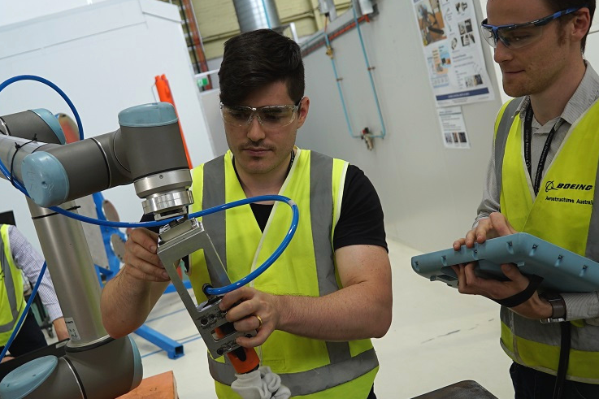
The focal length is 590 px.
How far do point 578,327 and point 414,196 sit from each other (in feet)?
10.8

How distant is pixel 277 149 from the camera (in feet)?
3.79

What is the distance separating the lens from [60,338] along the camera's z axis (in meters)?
2.85

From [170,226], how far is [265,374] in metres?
0.31

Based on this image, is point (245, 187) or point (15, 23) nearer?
point (245, 187)

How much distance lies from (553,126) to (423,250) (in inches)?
136

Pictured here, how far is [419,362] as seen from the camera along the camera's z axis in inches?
118

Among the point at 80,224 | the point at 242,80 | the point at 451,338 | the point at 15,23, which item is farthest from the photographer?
the point at 15,23

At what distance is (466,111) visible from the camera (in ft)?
10.8

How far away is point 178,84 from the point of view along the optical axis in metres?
5.39

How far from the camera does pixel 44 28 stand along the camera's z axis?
507 cm

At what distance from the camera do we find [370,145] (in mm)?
4976

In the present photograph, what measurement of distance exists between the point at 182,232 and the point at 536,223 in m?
0.76

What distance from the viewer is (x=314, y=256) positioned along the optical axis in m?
1.17

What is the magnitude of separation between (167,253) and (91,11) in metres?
4.88

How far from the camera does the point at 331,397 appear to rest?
1116 mm

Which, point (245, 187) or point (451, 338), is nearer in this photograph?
point (245, 187)

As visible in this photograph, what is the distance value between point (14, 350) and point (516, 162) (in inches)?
110

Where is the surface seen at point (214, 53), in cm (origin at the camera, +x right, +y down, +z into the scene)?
(-129, -221, 894)

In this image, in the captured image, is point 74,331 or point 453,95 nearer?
point 74,331

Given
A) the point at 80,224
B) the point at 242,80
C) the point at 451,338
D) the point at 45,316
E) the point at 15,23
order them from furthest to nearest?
the point at 15,23
the point at 45,316
the point at 451,338
the point at 80,224
the point at 242,80

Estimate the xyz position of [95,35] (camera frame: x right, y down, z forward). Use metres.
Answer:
(-1.78, -1.43, 5.13)

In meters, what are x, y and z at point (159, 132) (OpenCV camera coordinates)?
(-0.20, -0.10, 0.85)
